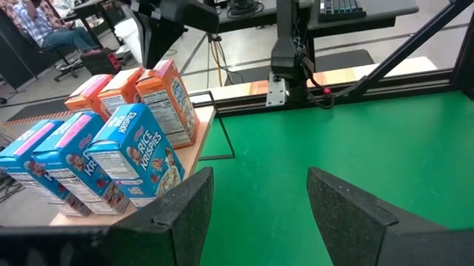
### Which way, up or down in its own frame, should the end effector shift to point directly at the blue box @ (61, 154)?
Down.

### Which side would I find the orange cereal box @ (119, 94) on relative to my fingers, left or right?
Left.

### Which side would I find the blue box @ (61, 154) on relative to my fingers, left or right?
Left.

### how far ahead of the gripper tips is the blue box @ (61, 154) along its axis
About 0.131 meters.

